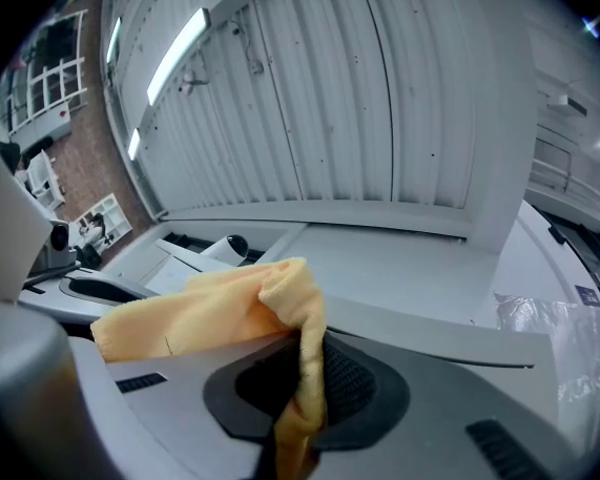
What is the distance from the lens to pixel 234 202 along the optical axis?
6.356 ft

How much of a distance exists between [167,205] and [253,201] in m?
3.29

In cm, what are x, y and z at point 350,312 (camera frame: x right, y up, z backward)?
(4.2, -6.1, -12.2)

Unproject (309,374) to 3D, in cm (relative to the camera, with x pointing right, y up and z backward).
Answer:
(0.5, -8.4, -8.0)

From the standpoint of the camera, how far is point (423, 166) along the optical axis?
31.43 inches

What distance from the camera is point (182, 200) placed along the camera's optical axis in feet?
8.98

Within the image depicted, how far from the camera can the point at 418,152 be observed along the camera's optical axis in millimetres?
775

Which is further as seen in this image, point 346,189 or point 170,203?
point 170,203

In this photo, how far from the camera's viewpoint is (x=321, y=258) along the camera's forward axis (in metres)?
0.93

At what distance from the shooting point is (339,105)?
85.9 centimetres

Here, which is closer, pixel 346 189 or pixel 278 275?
pixel 278 275

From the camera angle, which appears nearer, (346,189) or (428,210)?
(428,210)

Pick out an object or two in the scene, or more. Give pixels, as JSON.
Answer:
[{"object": "cloth", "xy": [207, 309]}]

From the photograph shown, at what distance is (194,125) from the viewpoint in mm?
1512

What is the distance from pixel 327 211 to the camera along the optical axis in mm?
1152

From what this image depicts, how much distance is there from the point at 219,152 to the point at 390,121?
65.84 inches

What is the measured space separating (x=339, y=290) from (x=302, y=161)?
102.4 cm

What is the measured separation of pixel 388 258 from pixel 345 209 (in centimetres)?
47.7
